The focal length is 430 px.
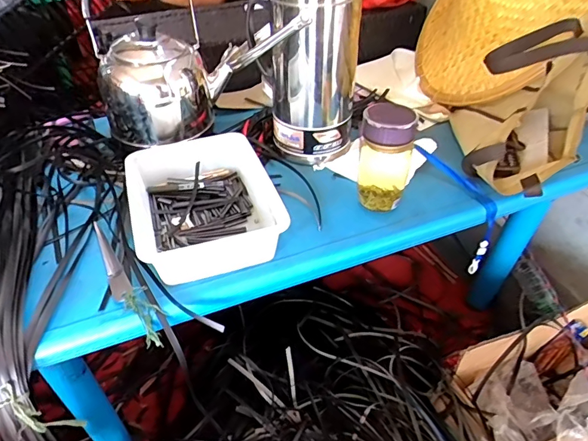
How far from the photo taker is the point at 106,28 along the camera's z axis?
107.0 centimetres

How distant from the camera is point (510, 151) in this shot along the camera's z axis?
2.575 ft

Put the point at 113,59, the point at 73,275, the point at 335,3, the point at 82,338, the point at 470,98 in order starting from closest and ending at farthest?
the point at 82,338 → the point at 73,275 → the point at 335,3 → the point at 113,59 → the point at 470,98

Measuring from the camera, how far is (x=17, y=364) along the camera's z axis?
0.502 meters

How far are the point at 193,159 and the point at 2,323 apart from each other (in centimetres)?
38.6

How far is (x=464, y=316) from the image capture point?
116.7 cm

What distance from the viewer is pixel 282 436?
0.855 m

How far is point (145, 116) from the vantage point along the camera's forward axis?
80.8cm

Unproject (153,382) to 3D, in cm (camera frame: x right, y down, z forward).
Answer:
(-33.0, 37.9, 99.8)

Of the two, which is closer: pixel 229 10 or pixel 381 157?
pixel 381 157

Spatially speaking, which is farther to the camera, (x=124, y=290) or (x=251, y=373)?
(x=251, y=373)

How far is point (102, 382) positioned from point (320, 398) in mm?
517

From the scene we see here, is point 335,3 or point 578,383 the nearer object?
point 335,3

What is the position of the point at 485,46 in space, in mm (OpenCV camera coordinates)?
(379, -346, 884)

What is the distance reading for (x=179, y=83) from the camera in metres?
0.803

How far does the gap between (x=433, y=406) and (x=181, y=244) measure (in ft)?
1.998

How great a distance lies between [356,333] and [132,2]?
4.137ft

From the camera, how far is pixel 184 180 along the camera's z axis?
2.455 ft

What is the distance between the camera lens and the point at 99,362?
1043 mm

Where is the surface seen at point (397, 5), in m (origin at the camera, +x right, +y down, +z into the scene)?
(0.275, -0.575, 1.171)

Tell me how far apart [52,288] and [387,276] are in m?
0.908

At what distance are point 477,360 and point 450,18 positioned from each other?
756 millimetres

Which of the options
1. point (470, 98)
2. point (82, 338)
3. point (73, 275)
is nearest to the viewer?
point (82, 338)
